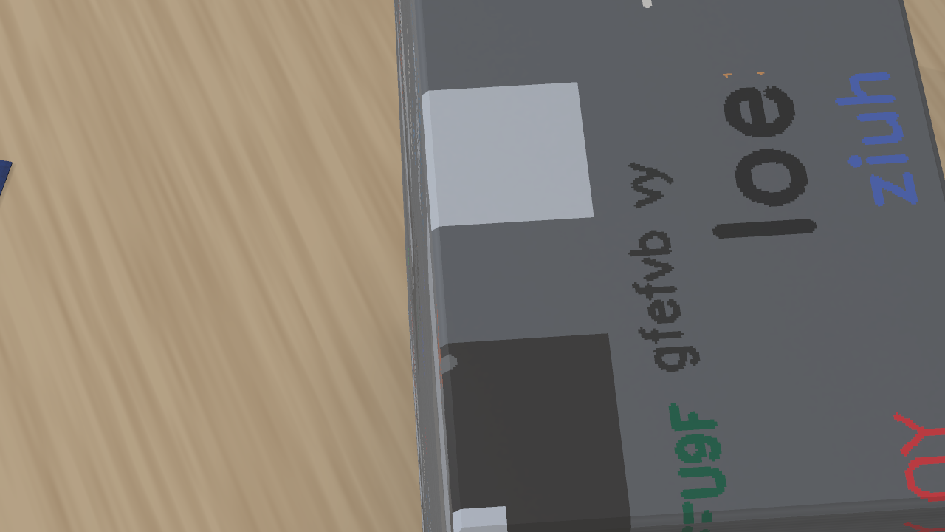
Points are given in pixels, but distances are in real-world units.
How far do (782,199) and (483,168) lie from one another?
31 mm

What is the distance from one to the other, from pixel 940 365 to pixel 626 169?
0.038m

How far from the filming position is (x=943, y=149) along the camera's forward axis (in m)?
0.581

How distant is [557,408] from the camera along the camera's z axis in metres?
0.200

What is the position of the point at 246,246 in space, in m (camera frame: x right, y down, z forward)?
(-0.062, -0.005, 0.564)

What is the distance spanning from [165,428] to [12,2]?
152mm

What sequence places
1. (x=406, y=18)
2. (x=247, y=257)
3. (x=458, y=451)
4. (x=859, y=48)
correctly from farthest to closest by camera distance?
(x=247, y=257), (x=406, y=18), (x=859, y=48), (x=458, y=451)

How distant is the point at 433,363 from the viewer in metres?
0.247

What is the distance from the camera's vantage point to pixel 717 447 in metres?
0.198

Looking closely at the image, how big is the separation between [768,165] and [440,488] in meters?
0.061

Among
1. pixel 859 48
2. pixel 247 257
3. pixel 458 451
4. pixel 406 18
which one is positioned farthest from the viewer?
pixel 247 257

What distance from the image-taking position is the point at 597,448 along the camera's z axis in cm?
19.8

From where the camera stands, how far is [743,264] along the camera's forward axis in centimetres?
20.9

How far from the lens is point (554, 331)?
0.205m

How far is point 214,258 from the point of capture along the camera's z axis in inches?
22.11

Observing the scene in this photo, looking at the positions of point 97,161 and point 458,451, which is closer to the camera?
point 458,451

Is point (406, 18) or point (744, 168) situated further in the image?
point (406, 18)

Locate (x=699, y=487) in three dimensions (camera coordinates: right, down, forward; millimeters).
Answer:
(22, 21, 196)

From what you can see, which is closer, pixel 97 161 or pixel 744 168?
pixel 744 168

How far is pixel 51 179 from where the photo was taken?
22.63 inches

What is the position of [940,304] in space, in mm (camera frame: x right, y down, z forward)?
(47, 4, 207)

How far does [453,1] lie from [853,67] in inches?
1.75
